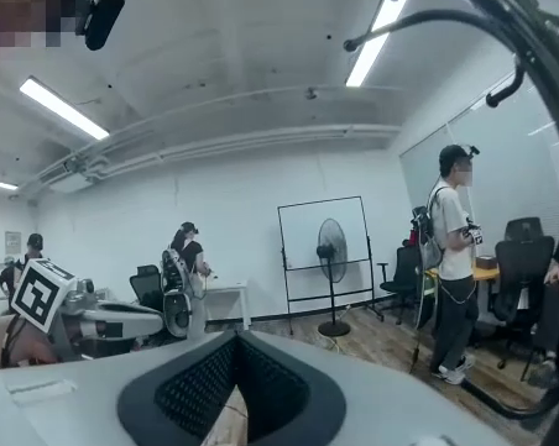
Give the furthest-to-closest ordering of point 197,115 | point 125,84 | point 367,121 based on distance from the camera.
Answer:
point 367,121 > point 197,115 > point 125,84

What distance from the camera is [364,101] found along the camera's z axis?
2884mm

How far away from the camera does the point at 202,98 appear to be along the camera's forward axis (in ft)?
8.47

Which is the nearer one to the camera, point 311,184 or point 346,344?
point 346,344

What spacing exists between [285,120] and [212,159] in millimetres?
1405

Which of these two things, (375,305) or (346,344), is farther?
(375,305)

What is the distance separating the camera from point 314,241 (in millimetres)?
2600

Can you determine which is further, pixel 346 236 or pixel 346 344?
pixel 346 236

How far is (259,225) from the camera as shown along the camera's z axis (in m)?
2.89

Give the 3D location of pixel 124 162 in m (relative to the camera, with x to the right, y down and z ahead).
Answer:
(-2.354, -1.020, 2.238)

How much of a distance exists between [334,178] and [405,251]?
1.61 m

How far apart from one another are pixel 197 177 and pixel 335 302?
10.143ft

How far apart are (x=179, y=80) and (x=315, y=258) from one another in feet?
10.57

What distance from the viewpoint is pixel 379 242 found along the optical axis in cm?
298.5

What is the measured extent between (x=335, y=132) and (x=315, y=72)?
1031 millimetres

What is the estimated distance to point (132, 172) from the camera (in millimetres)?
2813

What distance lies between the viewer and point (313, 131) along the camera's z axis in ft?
8.55

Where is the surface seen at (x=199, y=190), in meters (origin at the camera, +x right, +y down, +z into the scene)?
(-1.302, -0.556, 2.889)

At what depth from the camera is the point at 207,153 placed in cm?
258.5

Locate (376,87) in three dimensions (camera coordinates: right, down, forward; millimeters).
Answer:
(1530, -2040, 2451)

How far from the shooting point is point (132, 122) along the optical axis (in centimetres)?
238.3

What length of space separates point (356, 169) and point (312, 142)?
0.89 m

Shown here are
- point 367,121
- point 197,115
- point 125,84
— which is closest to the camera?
point 125,84
